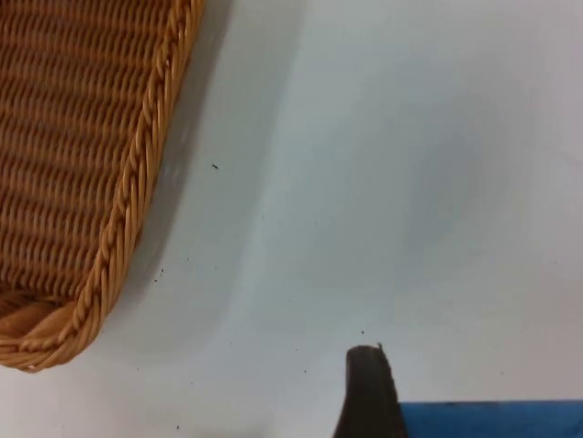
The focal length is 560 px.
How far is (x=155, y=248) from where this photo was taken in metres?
0.35

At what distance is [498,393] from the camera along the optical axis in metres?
0.30

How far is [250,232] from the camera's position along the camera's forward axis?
1.127 ft

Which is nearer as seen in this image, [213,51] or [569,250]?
[569,250]

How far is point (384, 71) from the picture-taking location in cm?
35.6

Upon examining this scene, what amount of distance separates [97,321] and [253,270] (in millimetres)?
98

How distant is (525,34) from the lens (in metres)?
0.35

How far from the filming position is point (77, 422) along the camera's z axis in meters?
0.33

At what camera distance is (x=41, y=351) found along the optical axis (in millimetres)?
274

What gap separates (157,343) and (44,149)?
0.475 feet

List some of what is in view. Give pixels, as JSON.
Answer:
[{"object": "blue cube", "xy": [493, 420]}]

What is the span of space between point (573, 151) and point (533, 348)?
11.6cm

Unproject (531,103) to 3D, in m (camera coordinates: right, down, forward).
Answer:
(0.143, -0.069, 0.339)

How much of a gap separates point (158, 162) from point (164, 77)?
45 millimetres

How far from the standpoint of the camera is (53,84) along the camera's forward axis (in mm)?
371

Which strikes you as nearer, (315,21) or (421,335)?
(421,335)

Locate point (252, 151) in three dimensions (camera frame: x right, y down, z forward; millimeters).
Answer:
(-25, -42, 355)

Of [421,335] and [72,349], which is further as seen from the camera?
[421,335]
